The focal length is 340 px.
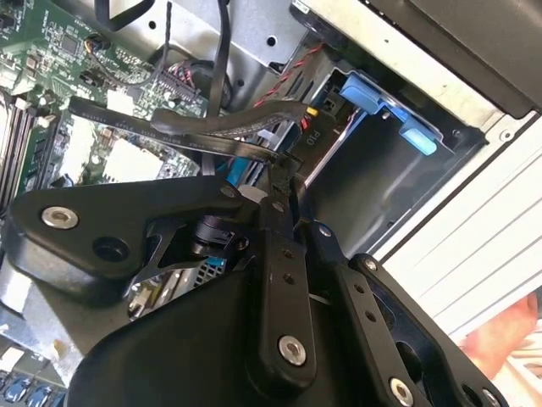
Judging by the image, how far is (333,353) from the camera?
2.99 inches

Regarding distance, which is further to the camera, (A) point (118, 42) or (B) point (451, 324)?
(B) point (451, 324)

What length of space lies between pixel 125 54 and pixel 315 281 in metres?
0.25

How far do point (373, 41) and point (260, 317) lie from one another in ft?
0.33

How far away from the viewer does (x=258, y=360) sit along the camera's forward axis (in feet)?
0.20

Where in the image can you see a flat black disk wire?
[204,127]

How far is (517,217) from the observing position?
0.34 meters

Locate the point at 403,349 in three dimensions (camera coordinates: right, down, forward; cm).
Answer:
(3.9, 4.3, 9.7)

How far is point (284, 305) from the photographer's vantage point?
7.4 centimetres

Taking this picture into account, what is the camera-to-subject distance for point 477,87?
0.401ft

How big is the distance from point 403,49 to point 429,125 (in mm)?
40

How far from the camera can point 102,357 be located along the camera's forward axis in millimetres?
55

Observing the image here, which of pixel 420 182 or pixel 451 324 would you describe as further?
pixel 451 324

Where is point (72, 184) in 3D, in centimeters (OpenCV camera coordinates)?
(-19.5, -1.8, 32.8)

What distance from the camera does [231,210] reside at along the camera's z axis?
0.11m

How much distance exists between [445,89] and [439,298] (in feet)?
1.15

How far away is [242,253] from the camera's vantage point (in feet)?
0.36

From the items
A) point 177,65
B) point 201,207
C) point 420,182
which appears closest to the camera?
point 201,207
